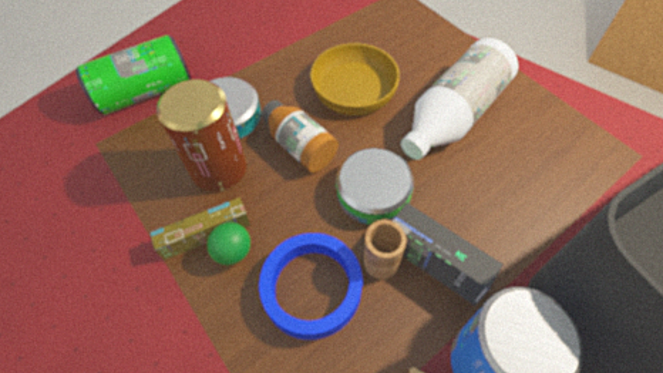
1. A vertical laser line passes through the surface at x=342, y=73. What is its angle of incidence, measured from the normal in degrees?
1°
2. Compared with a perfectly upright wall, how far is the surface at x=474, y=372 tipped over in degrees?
0°
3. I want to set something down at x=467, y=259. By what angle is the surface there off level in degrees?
0°
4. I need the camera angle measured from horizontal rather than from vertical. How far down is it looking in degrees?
59°
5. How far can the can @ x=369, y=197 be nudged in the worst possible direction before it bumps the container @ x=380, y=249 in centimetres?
2.3 cm
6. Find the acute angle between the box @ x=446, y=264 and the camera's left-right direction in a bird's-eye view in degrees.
38°
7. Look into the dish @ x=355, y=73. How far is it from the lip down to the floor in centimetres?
2.7 cm
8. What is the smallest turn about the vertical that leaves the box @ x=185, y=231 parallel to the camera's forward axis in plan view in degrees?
68°
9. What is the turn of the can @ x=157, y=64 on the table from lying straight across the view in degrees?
30°
